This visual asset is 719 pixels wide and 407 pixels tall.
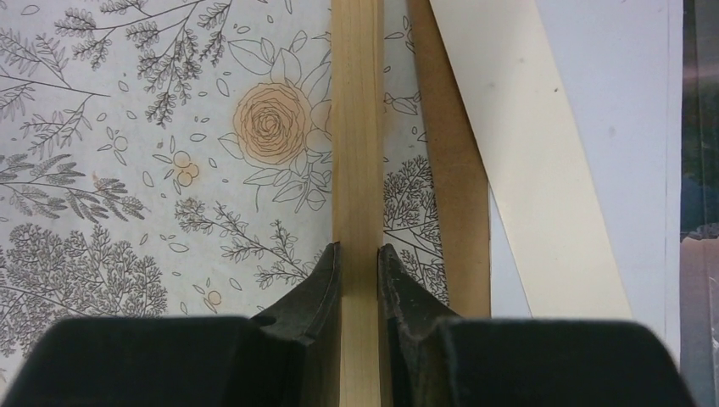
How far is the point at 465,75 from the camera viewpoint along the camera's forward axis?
6.01 inches

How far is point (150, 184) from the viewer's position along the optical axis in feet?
0.618

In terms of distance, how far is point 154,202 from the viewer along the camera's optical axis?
18.9 cm

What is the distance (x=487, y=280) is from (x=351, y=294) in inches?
2.37

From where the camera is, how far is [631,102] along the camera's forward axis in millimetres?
142

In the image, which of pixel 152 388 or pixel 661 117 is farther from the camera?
pixel 661 117

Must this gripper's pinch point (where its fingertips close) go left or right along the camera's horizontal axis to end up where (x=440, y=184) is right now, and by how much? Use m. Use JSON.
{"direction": "right", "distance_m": 0.034}

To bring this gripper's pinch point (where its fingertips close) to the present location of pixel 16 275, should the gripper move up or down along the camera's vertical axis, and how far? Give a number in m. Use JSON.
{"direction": "down", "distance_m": 0.021}

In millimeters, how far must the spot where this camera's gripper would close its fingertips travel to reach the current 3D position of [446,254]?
40

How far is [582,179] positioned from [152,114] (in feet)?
0.667

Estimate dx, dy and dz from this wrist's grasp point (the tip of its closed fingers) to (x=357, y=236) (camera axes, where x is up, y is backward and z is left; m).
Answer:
(0.007, 0.006, 0.001)

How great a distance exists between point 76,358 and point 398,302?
65mm

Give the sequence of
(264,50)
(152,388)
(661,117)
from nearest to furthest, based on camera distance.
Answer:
1. (152,388)
2. (661,117)
3. (264,50)

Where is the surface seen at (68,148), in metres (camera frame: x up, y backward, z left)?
(0.032, -0.196, 0.160)

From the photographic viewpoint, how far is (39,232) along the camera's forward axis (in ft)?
0.669

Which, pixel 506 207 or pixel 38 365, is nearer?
pixel 38 365

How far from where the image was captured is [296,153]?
173 millimetres

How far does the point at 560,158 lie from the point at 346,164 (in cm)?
8.7

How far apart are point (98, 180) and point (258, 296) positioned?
108 millimetres

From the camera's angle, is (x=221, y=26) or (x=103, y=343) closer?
(x=103, y=343)

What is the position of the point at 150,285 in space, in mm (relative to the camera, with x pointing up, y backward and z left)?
(-41, -193, 113)

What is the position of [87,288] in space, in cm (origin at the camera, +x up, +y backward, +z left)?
(-4.5, -20.0, 15.2)

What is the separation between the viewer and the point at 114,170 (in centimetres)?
19.2

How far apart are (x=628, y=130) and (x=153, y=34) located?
22.0 cm

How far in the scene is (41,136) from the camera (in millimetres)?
199

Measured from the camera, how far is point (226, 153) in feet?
0.588

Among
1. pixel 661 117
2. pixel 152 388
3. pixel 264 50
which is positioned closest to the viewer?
pixel 152 388
